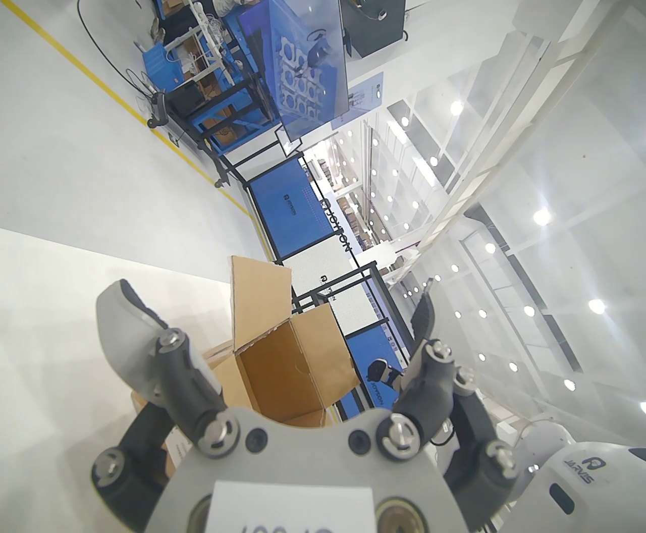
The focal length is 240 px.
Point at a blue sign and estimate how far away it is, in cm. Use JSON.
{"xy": [290, 208], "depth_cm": 365.0}
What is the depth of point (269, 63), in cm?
195.0
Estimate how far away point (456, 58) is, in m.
3.037
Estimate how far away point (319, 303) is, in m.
1.322
